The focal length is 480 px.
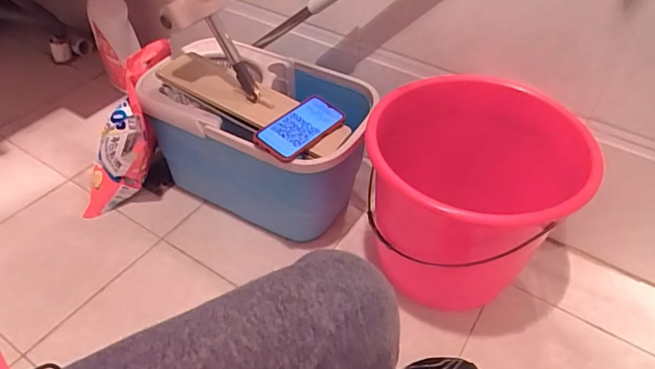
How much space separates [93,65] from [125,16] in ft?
0.89

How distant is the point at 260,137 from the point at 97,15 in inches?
29.46

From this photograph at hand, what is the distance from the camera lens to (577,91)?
2.689 ft

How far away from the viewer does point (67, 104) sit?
1.32m

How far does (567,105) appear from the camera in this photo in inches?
33.03

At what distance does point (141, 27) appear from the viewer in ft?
4.32

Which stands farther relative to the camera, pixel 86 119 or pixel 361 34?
pixel 86 119

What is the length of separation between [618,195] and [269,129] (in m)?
0.64

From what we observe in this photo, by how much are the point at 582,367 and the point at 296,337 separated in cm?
72.3

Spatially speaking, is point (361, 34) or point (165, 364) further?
point (361, 34)

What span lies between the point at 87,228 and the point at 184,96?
384 millimetres

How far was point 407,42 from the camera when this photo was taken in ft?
3.10

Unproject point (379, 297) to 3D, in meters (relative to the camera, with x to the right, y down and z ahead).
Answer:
(0.038, 0.083, 0.347)

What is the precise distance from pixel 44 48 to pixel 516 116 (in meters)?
1.49

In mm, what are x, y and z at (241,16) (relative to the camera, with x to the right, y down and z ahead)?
(-214, -419, 1189)

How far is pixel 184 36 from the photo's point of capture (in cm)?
108.9

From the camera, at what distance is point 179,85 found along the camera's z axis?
894mm

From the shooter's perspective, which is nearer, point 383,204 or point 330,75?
point 383,204

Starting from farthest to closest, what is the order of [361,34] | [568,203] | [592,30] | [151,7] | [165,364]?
[151,7], [361,34], [592,30], [568,203], [165,364]

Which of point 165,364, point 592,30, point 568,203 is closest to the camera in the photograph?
point 165,364

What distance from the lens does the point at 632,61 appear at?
749 millimetres

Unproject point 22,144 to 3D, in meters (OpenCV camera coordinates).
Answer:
(-0.775, -0.102, 1.208)

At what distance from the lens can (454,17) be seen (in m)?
0.87
